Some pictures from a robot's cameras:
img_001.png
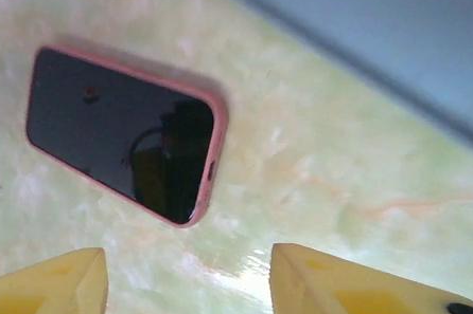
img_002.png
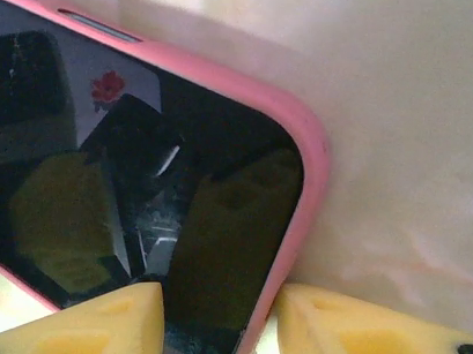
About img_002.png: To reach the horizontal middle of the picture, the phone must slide right.
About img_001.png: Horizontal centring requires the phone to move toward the right.
